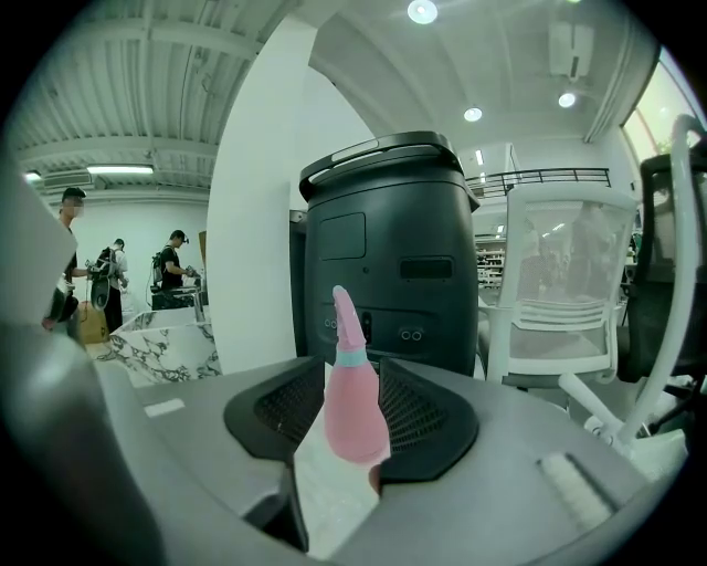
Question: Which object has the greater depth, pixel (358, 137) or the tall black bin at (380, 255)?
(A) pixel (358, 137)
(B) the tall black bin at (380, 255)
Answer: A

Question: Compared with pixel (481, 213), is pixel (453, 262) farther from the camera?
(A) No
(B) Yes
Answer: A

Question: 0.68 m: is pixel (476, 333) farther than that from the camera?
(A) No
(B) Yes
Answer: A

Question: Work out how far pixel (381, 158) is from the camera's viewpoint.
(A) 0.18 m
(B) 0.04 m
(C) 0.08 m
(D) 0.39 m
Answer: D

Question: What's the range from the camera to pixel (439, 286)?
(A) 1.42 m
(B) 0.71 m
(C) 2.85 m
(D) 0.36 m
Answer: D

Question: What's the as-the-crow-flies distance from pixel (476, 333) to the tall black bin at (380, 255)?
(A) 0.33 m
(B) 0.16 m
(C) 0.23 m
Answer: A

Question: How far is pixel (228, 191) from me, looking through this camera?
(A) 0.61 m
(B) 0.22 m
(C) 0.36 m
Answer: C

